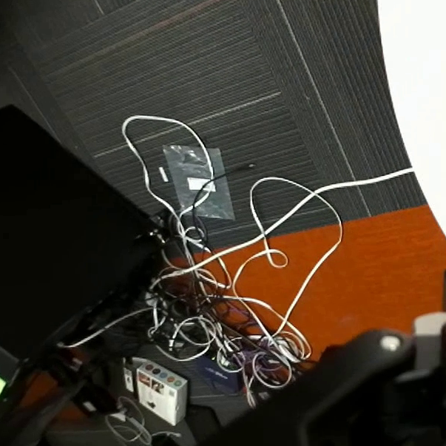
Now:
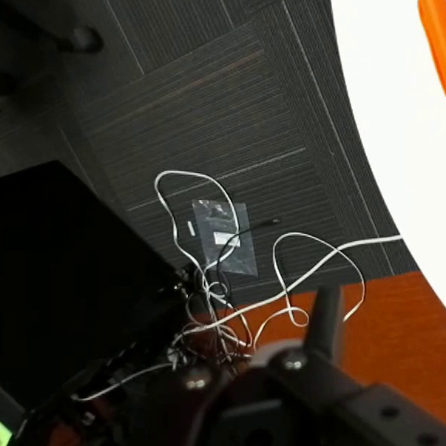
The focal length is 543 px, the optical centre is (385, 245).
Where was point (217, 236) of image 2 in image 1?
[191, 181]
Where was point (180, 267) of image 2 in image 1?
[154, 213]
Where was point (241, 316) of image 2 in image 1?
[219, 259]
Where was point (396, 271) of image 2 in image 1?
[373, 213]
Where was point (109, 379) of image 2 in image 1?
[91, 325]
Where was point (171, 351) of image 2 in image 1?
[150, 296]
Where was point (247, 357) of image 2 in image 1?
[226, 298]
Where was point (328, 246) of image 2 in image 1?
[305, 190]
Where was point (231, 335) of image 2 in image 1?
[210, 278]
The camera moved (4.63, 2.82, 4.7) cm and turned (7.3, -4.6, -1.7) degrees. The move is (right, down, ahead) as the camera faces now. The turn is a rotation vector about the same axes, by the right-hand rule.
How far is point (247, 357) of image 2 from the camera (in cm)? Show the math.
Same point in image 1: (226, 298)
Lens distortion: small
With the camera's turn undone = (226, 298) rotated by (-7.3, 4.6, 1.7) degrees = (267, 363)
Parallax in x = 267 - 247 = 20 px
Pixels from centre = 267 - 385 = -118 px
Depth = (focal length * move right - pixels from centre * move ahead) / parallax = (543 * 4.63 - (-118) * 4.7) / 20 = (2514.09 - (-554.6)) / 20 = 3068.69 / 20 = 153.4 cm
